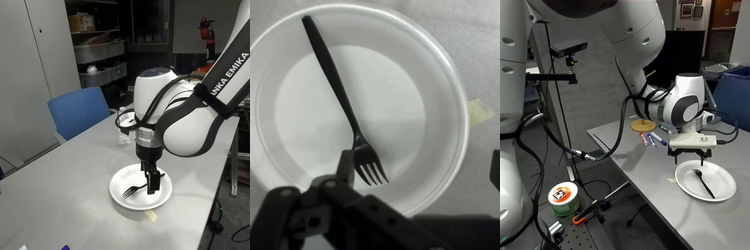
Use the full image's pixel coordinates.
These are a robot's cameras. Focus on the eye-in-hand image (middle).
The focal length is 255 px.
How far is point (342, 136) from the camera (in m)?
0.26
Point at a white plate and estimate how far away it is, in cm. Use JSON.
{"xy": [388, 90], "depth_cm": 24.0}
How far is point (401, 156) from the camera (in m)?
0.26
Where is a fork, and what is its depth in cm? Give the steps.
Location: (339, 88)
Endpoints: (302, 18), (376, 184)
Apparent size = √((376 − 302)² + (184 − 18)²) = 182 px
Physical size ≈ 17.4 cm
Depth = focal length × physical size / apparent size = 255 × 17.4 / 182 = 24.4 cm
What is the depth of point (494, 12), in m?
0.21
